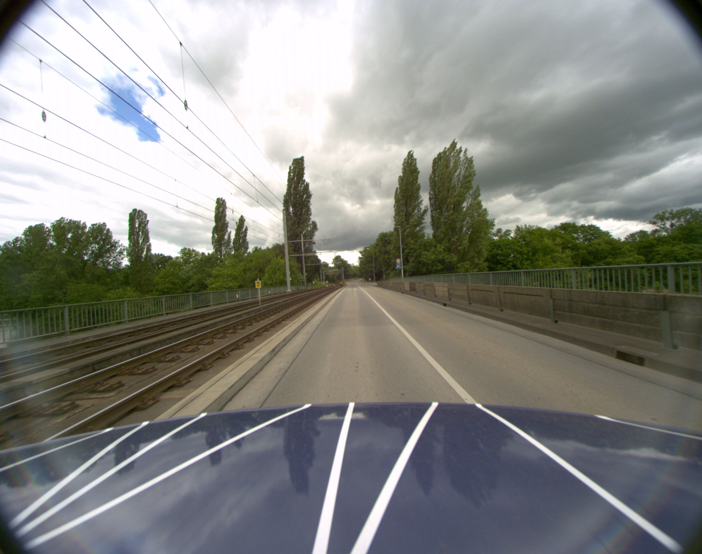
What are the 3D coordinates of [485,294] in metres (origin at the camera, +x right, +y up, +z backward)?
(4.72, -0.54, -8.71)

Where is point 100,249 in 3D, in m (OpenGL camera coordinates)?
(-65.78, 8.02, -64.24)

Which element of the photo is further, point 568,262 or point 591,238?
point 591,238

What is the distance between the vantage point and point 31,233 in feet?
178

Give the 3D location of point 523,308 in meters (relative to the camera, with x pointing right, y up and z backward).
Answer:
(4.70, -0.78, -6.75)

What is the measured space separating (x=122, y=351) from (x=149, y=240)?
8037 cm

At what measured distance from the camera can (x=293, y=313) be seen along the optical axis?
38.0ft

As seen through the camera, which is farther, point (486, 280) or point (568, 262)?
point (568, 262)

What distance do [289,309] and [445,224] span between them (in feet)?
128

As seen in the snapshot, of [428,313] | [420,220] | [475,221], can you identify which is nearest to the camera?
[428,313]

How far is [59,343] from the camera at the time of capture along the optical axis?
7644 mm

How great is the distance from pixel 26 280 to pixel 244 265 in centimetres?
5809

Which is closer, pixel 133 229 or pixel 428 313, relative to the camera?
pixel 428 313

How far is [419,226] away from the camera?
164 feet

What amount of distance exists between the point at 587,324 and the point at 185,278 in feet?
215

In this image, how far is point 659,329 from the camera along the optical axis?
3734 mm

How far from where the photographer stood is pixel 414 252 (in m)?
50.7

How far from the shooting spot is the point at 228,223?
204ft

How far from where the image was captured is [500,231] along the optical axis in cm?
7371

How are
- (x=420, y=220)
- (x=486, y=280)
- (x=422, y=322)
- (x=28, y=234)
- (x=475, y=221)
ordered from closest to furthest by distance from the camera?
1. (x=422, y=322)
2. (x=486, y=280)
3. (x=475, y=221)
4. (x=420, y=220)
5. (x=28, y=234)

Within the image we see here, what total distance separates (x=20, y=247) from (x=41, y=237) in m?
4.63

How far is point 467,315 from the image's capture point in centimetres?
932

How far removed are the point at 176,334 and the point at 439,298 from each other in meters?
12.3
